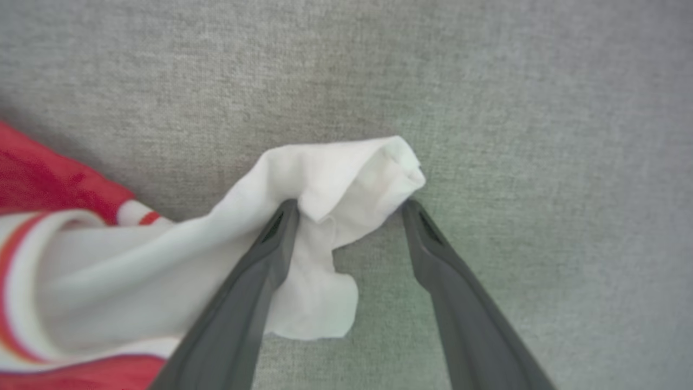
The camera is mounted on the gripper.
What's the z-distance of the spot at pixel (481,314) from the camera, in inches? 2.5
How far from the spot at pixel (614,170) is the spot at pixel (310,240), in inches? 5.0
What depth would a depth sensor at the camera report for the spot at pixel (310,240), in inches? 3.9
Find out if the spot at pixel (568,19) is farther than 6 inches from the camera
Return a boolean. false
